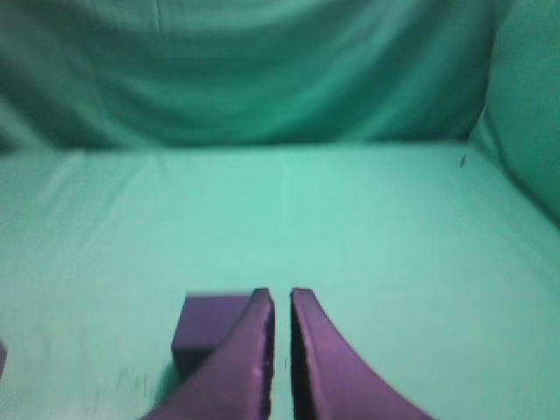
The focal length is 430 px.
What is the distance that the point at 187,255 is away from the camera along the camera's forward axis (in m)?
0.488

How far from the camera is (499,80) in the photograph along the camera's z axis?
0.610m

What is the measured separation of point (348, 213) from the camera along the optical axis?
1.755 ft

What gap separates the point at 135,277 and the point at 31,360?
0.387 feet

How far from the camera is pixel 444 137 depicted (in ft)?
2.321

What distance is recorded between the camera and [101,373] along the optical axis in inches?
14.18

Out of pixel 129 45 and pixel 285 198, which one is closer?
pixel 285 198

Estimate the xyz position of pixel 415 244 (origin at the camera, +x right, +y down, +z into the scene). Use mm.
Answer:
(146, 55, 473)

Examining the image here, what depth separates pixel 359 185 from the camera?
1.947 ft

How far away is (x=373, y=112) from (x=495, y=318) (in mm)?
400

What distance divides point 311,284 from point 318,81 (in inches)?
14.31

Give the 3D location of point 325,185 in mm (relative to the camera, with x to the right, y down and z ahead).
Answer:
(60, -13, 601)

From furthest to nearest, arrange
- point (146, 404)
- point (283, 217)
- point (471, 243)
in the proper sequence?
point (283, 217) > point (471, 243) > point (146, 404)

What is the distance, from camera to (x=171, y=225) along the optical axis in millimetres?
543

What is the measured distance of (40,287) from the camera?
1.512 feet

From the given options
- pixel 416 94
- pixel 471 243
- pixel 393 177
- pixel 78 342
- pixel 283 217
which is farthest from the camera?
pixel 416 94

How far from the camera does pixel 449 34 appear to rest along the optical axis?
62.4 cm

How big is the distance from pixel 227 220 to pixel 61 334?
21.8 cm

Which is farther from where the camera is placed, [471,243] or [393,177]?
[393,177]

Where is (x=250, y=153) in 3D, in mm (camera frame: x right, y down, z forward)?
(-52, -67, 704)

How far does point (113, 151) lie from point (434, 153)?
53.7cm

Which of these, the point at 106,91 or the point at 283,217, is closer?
the point at 283,217

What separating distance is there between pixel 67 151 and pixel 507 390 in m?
0.746
